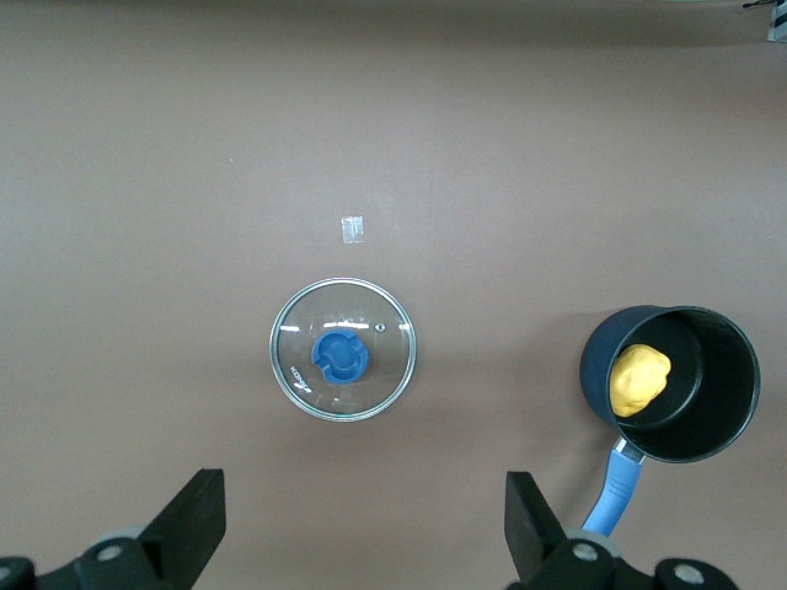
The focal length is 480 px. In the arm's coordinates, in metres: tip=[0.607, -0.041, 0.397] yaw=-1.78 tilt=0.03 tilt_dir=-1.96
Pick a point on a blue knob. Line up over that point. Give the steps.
Blue knob: pixel (340, 353)
Spot straight below the gripper: (378, 321)
Gap right in the image ≈ -0.042 m
Gap up in the image ≈ -0.027 m
Image right, in the arm's axes = (cos(yaw), sin(yaw)) = (cos(-1.78), sin(-1.78)) = (-0.208, -0.978)
Image up, in the arm's axes = (-sin(yaw), cos(yaw)) = (0.978, -0.208)
Move = gap right × image right + gap up × image up = -0.042 × (-0.208, -0.978) + (-0.027) × (0.978, -0.208) = (-0.018, 0.047) m
Target = tip + move = (0.607, -0.041) + (-0.018, 0.047) = (0.589, 0.006) m
Length of the move = √((-0.018)² + 0.047²) = 0.050 m
Lined up before the move (within 0.02 m)? 0.050 ≥ 0.02, so no
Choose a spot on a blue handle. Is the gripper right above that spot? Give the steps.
Blue handle: pixel (624, 470)
Spot straight below the gripper: (378, 321)
Gap right in the image ≈ 0.259 m
Gap up in the image ≈ -0.157 m
Image right, in the arm's axes = (cos(yaw), sin(yaw)) = (cos(-1.78), sin(-1.78)) = (-0.208, -0.978)
Image up, in the arm's axes = (-sin(yaw), cos(yaw)) = (0.978, -0.208)
Move = gap right × image right + gap up × image up = 0.259 × (-0.208, -0.978) + (-0.157) × (0.978, -0.208) = (-0.207, -0.221) m
Target = tip + move = (0.607, -0.041) + (-0.207, -0.221) = (0.400, -0.262) m
Length of the move = √((-0.207)² + (-0.221)²) = 0.303 m
Lined up (within 0.02 m)? 0.303 ≥ 0.02, so no
